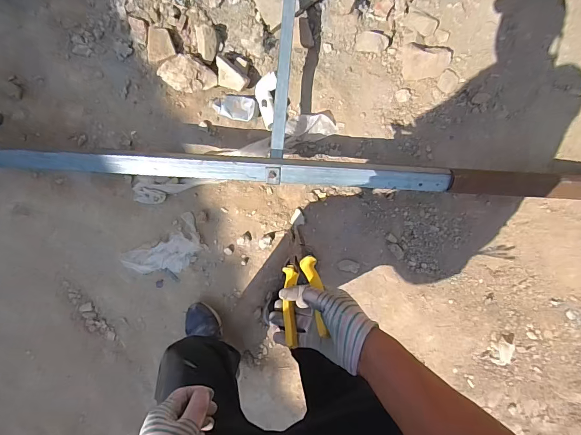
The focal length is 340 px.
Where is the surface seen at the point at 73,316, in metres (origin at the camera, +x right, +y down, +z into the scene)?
(-0.774, 0.353, 1.214)

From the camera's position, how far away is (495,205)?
1.101 m

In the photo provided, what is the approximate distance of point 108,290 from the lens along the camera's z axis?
121.2 centimetres

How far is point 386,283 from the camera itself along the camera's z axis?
1.171 metres

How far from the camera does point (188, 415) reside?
17.05 inches

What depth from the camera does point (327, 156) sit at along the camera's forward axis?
117.3 centimetres

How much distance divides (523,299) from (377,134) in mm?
738

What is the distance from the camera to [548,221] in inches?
42.37

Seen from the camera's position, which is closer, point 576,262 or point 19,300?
point 576,262

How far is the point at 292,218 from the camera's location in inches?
46.52

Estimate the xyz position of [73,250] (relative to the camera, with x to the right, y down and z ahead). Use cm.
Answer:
(-77.8, 11.9, 121.6)

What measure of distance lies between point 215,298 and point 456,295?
829mm

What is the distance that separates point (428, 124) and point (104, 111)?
113.7 centimetres

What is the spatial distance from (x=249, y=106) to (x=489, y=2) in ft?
3.247

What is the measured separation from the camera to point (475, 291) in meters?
1.165

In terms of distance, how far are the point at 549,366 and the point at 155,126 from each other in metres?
1.625

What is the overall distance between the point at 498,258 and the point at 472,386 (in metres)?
0.451

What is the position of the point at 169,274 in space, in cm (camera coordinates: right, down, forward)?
(-42.5, 20.0, 119.7)

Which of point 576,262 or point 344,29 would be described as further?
point 344,29

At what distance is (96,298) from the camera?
1220mm
